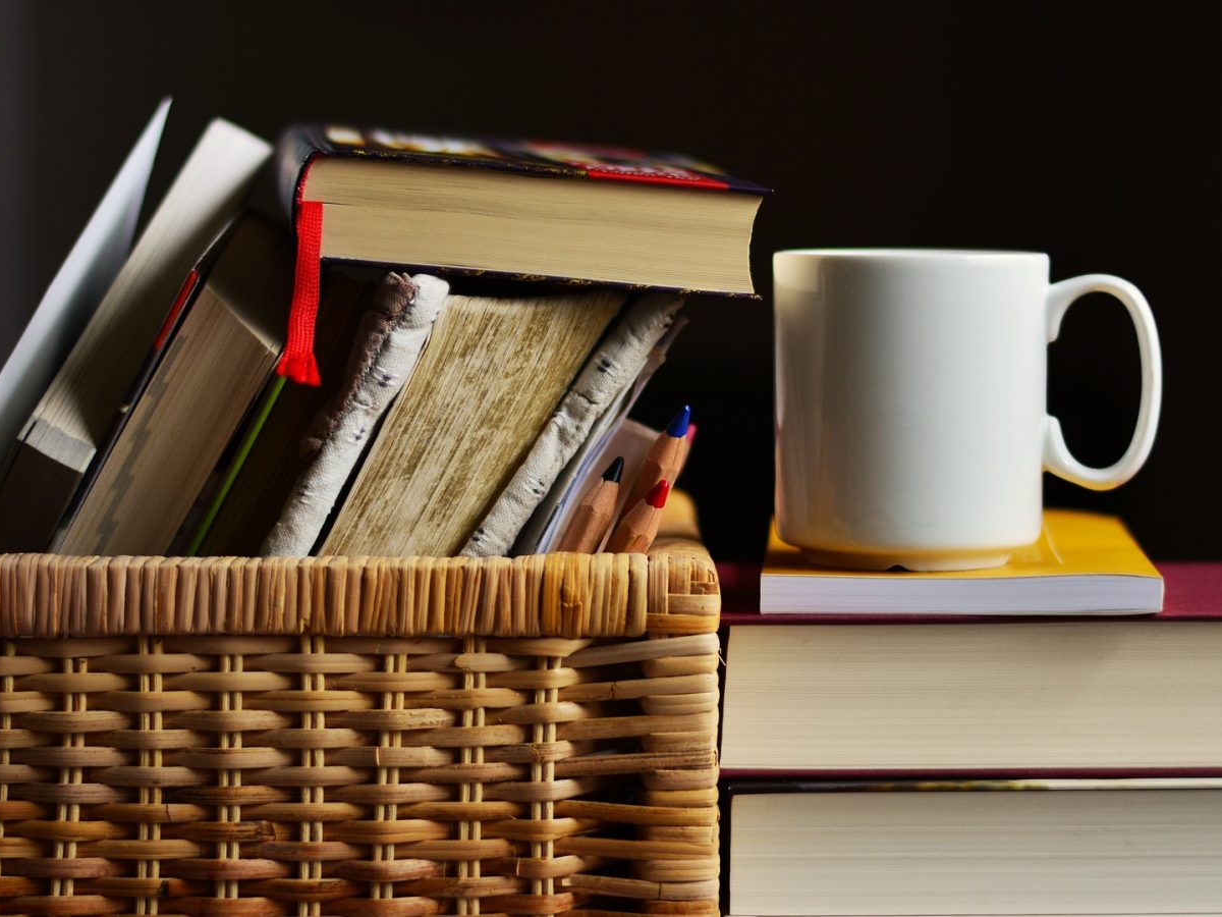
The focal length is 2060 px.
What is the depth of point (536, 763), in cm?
57.5
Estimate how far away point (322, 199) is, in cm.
58.5
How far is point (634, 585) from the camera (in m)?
0.57
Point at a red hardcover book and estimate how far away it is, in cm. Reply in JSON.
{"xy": [508, 212], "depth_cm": 59.4}
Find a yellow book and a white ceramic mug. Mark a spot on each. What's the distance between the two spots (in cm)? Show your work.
Yellow book: at (1010, 588), depth ≈ 60.5 cm
White ceramic mug: at (929, 401), depth ≈ 61.7 cm
Offset across the image ≈ 5.9 cm
Depth offset = 61.7 - 60.5 = 1.2 cm
Distance = √(offset across the image² + depth offset²) = √(5.9² + 1.2²) = 6.0 cm
